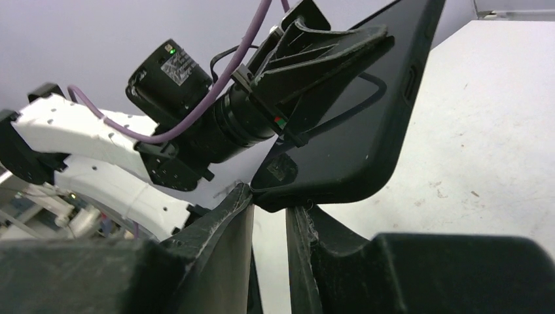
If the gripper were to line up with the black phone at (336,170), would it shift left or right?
right

